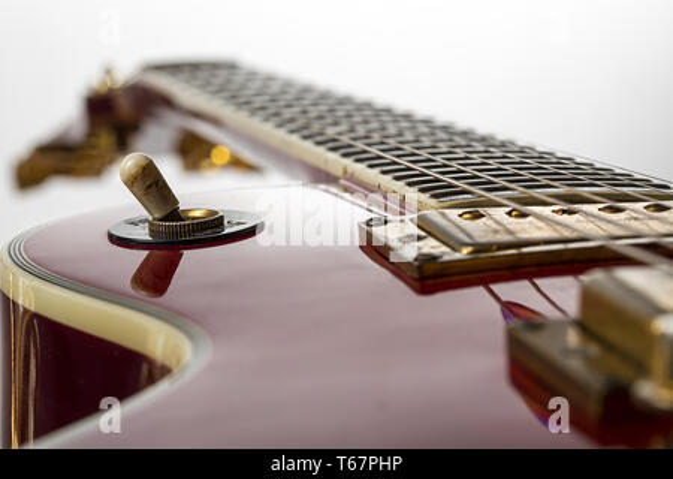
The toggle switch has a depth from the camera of 33 centimeters.
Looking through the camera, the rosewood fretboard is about 40 centimeters away.
